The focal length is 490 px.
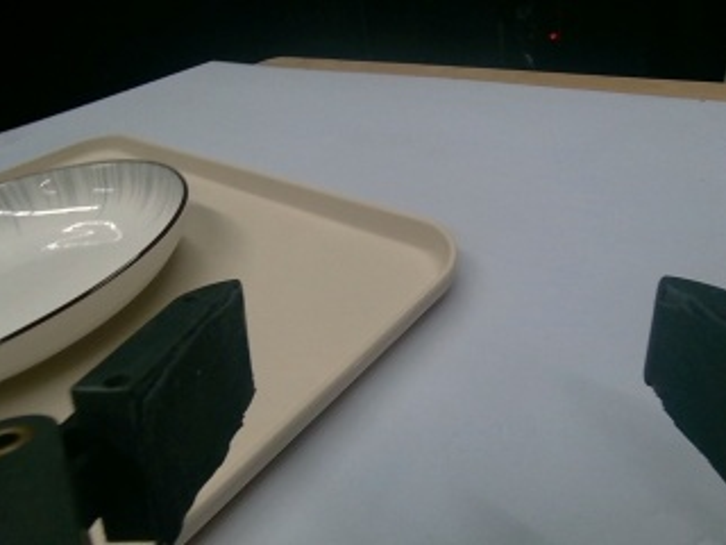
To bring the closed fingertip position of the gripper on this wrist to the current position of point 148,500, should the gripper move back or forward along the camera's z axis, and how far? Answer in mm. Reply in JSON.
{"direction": "back", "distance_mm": 47}

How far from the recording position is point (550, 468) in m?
0.132

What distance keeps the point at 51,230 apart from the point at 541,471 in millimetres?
300

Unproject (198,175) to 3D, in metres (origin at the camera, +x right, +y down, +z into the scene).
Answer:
(-0.108, -0.064, 0.337)

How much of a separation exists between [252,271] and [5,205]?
0.173 m

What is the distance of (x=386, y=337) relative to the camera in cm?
17.1

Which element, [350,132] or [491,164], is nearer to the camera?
[491,164]

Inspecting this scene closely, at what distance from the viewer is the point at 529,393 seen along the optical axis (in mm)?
153

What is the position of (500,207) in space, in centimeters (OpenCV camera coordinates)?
(7.1, -3.3, 24.7)

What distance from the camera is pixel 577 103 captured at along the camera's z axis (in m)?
0.341

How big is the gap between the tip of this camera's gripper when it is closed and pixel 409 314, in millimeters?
67

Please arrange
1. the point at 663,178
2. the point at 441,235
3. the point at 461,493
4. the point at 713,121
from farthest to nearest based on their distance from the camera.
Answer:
1. the point at 713,121
2. the point at 663,178
3. the point at 441,235
4. the point at 461,493

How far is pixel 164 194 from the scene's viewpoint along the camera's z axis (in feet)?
0.895

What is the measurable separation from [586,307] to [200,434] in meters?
0.151

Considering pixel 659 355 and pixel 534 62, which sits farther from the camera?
pixel 534 62

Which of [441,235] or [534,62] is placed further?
[534,62]

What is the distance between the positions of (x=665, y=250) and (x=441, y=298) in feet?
0.321

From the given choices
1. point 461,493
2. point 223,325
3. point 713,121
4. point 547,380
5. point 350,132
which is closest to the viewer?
point 223,325

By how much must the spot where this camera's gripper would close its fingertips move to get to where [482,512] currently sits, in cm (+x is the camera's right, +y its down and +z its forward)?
(1.3, 5.5, 1.6)

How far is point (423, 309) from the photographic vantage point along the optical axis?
0.600ft

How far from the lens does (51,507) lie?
5.1 centimetres

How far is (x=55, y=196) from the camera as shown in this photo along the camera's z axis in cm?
30.4

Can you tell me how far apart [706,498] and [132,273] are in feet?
0.685

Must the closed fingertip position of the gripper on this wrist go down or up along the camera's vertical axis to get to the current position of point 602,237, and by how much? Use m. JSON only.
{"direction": "up", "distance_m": 0.024}

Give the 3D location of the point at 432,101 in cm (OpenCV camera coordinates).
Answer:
(5.6, -13.7, 39.1)

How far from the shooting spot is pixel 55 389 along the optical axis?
0.193 metres

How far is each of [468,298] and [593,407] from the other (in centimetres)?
6.6
